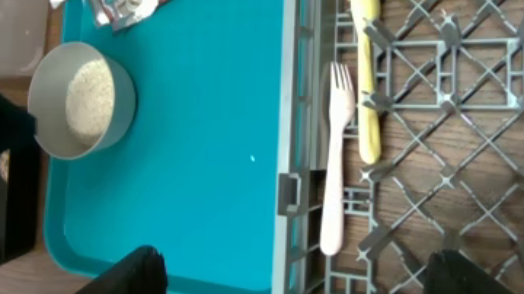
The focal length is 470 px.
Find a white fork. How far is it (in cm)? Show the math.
Location: (342, 85)
Opposite edges: (332, 255), (344, 66)
Size in pixels = √((344 − 332)² + (255 − 66)²) = 189 px
Real size ≈ 15.4 cm
Distance = focal length × real size ÷ size in pixels = 470 × 15.4 ÷ 189 = 38.3 cm
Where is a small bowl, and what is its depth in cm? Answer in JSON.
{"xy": [57, 70], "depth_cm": 50.7}
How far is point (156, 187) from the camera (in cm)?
48.7
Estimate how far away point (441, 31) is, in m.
0.360
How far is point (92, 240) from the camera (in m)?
0.512
